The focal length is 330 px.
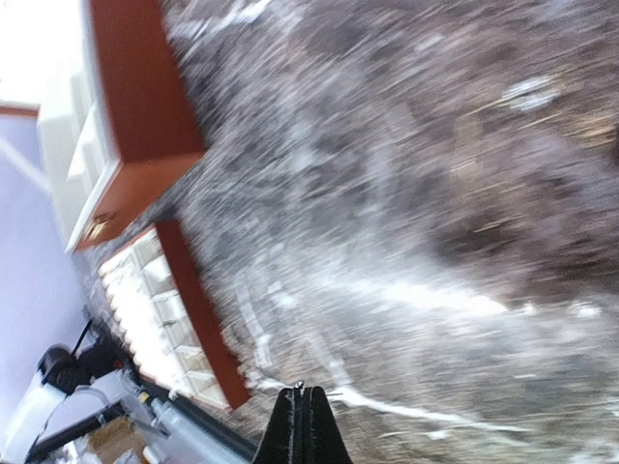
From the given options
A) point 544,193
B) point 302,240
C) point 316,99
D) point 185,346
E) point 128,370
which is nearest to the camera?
point 544,193

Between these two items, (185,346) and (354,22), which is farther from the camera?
(185,346)

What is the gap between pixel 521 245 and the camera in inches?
3.92

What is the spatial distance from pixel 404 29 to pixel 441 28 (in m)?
0.014

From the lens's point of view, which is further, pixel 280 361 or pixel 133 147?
pixel 280 361

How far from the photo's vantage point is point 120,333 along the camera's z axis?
0.469m

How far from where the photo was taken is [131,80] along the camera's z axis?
170mm

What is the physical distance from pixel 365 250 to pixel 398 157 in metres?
0.044

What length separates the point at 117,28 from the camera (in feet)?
0.541

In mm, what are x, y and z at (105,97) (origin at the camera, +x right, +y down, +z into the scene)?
(-112, -78, 157)

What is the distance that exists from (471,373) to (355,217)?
0.088 m

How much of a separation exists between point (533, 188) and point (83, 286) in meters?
0.729

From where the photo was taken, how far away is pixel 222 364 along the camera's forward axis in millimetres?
234

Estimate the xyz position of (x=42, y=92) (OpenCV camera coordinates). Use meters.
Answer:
(-0.283, -0.154, 0.264)

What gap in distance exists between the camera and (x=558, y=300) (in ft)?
0.307

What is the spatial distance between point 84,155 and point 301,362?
0.271 metres

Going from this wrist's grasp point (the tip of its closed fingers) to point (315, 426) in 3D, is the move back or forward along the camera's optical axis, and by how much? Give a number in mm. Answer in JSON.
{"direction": "back", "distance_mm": 23}

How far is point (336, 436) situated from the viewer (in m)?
0.066

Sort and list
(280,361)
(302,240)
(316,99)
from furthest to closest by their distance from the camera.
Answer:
1. (280,361)
2. (302,240)
3. (316,99)

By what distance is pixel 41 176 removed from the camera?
585 millimetres

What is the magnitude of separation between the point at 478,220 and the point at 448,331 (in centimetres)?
4.9

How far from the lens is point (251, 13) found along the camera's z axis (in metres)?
0.144

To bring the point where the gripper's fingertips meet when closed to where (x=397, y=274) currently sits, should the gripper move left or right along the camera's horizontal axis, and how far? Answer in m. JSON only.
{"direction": "right", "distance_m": 0.041}

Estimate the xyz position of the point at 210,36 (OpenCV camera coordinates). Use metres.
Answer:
(-0.053, -0.116, 0.167)

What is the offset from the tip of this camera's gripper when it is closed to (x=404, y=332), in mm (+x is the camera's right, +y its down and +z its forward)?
(47, -7, 47)

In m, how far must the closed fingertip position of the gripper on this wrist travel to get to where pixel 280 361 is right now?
0.117

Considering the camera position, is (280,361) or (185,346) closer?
(280,361)
